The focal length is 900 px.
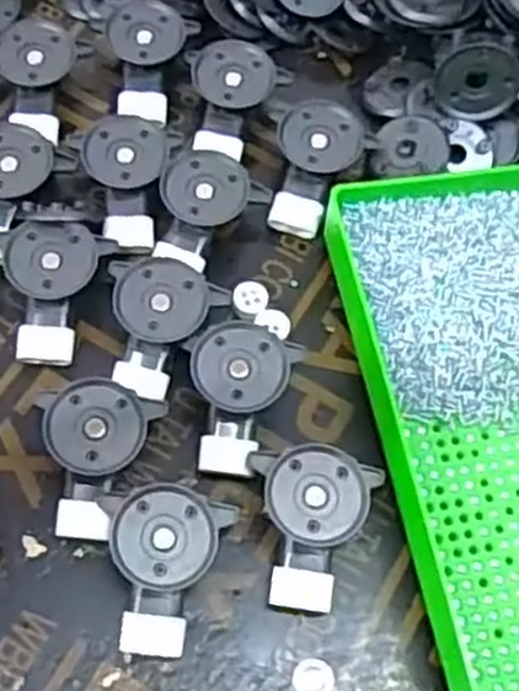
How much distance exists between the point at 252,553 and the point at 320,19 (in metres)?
0.300

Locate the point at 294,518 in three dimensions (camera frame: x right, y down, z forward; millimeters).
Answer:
(14, 72, 376)

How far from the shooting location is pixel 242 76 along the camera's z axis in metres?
0.476

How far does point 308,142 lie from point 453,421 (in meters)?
0.160

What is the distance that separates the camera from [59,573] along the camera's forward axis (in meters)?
0.379

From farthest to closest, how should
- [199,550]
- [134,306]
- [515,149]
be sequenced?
[515,149]
[134,306]
[199,550]

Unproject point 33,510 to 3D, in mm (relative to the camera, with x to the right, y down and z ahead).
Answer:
(-100, 73, 390)

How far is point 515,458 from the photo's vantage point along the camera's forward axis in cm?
41.4

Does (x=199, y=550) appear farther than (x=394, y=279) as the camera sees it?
No

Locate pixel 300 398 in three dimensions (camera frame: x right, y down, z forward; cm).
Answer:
(1.9, 2.5, 42.7)

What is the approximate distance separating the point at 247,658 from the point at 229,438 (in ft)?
0.309

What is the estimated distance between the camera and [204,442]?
1.321 ft

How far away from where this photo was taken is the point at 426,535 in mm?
392

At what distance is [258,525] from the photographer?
1.314 ft

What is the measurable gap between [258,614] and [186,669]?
0.038 m

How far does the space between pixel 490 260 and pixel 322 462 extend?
14.2 centimetres

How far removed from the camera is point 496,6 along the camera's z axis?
488 millimetres

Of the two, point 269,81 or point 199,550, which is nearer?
point 199,550

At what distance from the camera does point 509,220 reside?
18.01 inches

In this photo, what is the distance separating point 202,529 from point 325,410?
3.60 inches

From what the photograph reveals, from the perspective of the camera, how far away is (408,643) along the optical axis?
0.383m

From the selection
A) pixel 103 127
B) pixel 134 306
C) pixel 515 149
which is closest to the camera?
pixel 134 306

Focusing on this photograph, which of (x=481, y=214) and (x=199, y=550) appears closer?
(x=199, y=550)
